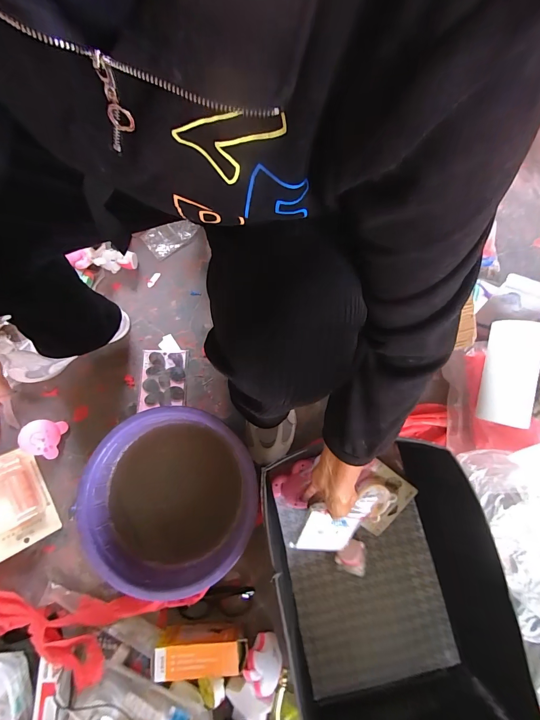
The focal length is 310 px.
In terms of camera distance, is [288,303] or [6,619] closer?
[288,303]

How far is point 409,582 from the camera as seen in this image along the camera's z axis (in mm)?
582

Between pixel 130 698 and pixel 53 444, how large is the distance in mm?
435

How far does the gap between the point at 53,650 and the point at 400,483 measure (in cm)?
64.5

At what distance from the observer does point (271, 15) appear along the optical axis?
0.378 feet

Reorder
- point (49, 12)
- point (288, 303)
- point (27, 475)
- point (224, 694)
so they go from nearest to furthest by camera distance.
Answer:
point (49, 12), point (288, 303), point (224, 694), point (27, 475)

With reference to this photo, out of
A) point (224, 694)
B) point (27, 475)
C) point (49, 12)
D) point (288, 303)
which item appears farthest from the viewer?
point (27, 475)

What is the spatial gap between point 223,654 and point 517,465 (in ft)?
1.90

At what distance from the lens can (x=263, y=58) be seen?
12.6 cm

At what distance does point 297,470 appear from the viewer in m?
0.60

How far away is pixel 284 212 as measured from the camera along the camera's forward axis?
215 mm

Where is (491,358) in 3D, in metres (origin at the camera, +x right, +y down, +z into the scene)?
(0.383, -0.002, 0.536)

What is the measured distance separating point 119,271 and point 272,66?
2.273 ft

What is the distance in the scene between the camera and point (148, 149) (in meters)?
0.20

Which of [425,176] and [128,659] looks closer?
[425,176]

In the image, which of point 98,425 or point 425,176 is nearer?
point 425,176

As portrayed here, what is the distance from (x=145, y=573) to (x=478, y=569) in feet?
1.69

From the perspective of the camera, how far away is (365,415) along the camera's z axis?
0.32 metres

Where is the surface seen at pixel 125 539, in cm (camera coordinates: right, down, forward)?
(-25.2, 31.4, 54.2)

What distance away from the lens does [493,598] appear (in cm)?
43.0

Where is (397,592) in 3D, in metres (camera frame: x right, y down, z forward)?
(0.238, 0.435, 0.580)

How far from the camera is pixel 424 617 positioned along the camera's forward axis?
0.56 meters

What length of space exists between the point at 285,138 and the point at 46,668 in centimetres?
81.1
